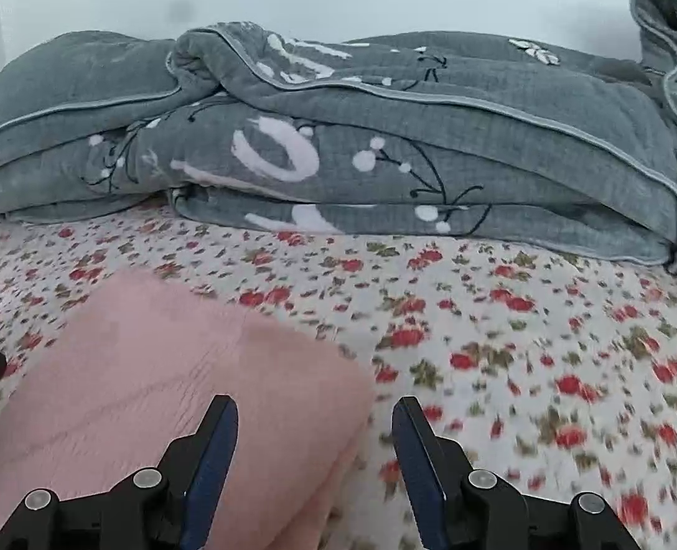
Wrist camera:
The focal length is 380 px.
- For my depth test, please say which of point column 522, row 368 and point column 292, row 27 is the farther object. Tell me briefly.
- Probably point column 292, row 27.
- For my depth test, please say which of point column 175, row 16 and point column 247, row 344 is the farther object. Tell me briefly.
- Probably point column 175, row 16.
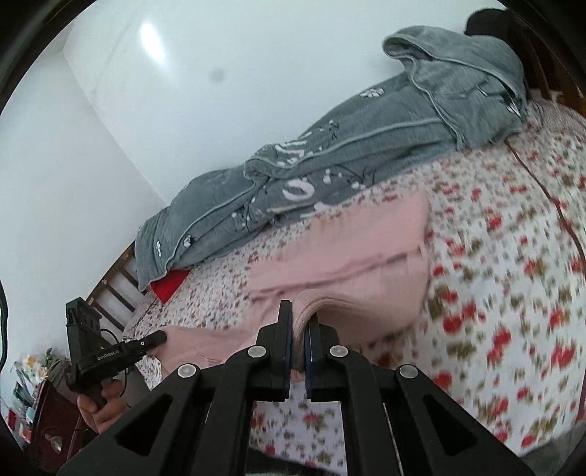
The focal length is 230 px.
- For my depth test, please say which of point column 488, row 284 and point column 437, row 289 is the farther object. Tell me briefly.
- Probably point column 437, row 289.
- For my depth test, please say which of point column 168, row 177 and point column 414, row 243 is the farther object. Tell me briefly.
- Probably point column 168, row 177.
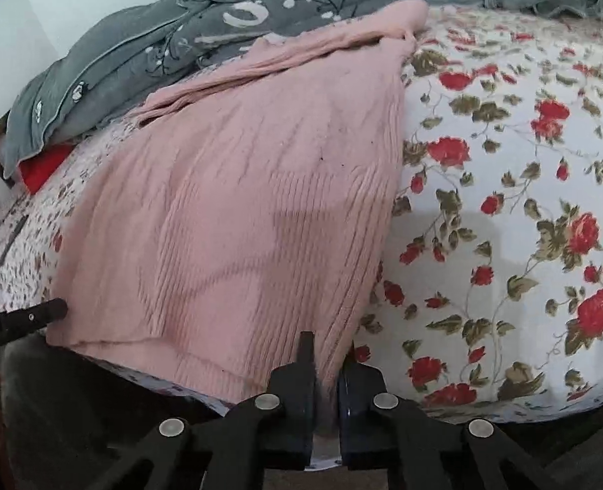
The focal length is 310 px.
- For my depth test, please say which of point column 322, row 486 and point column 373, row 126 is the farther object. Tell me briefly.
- Probably point column 322, row 486.
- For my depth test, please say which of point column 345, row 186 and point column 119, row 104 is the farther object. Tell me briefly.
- Probably point column 119, row 104.
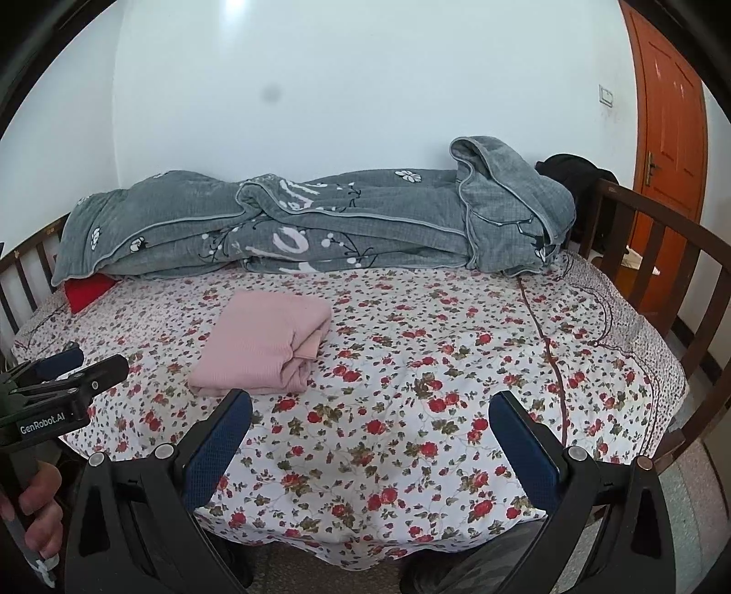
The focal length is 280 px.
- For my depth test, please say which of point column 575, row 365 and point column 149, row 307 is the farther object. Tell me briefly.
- Probably point column 149, row 307.
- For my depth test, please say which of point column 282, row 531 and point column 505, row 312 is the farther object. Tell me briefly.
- Probably point column 505, row 312.
